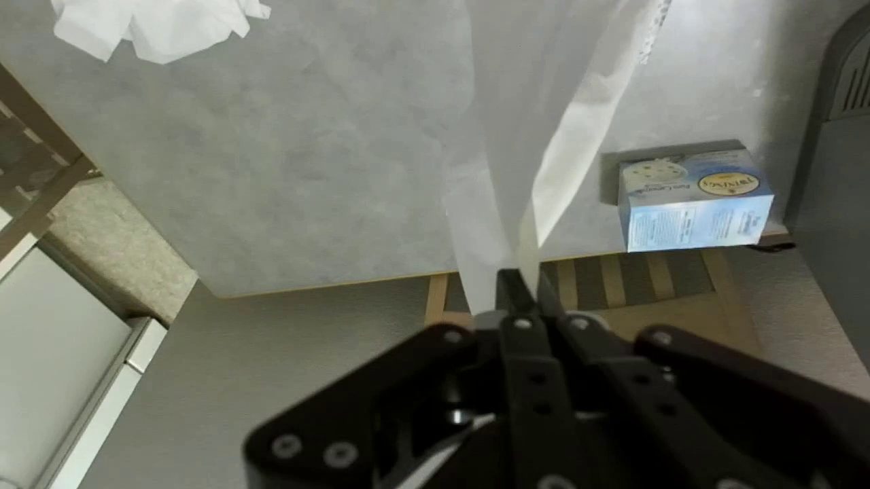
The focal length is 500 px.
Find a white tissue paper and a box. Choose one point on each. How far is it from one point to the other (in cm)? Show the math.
White tissue paper: at (173, 28), depth ≈ 49.8 cm
Box: at (696, 197), depth ≈ 49.5 cm
Offset across the image ≈ 54.7 cm
Depth offset = 49.8 - 49.5 = 0.3 cm
Total distance = √(offset across the image² + depth offset²) = √(54.7² + 0.3²) = 54.7 cm
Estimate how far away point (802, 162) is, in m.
0.522
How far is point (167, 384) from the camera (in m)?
0.958
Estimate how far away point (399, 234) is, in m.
0.698
